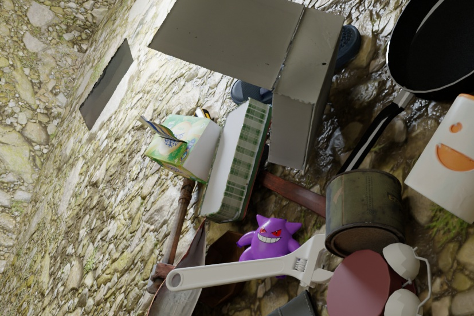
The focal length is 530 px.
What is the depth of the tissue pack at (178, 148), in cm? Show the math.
Edges: (153, 137), (214, 158)
Real size across the line of sight ≈ 12.2 cm
Size in pixels = √((214 − 153)² + (158 − 137)²) = 65 px
Distance = focal length × real size ÷ size in pixels = 530 × 12.2 ÷ 65 = 99.5 cm
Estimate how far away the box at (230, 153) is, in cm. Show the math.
Edges: (253, 99), (217, 222)
Real size across the line of sight ≈ 21.7 cm
Size in pixels = √((253 − 217)² + (222 − 99)²) = 128 px
Distance = focal length × real size ÷ size in pixels = 530 × 21.7 ÷ 128 = 89.9 cm
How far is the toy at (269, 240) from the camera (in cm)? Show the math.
Edges: (236, 244), (299, 244)
Real size across the line of sight ≈ 9.0 cm
Size in pixels = 299 − 236 = 63 px
Distance = focal length × real size ÷ size in pixels = 530 × 9.0 ÷ 63 = 75.7 cm
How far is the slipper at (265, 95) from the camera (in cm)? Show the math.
Edges: (235, 103), (361, 38)
Real size across the line of sight ≈ 23.8 cm
Size in pixels = √((361 − 235)² + (103 − 38)²) = 142 px
Distance = focal length × real size ÷ size in pixels = 530 × 23.8 ÷ 142 = 88.8 cm
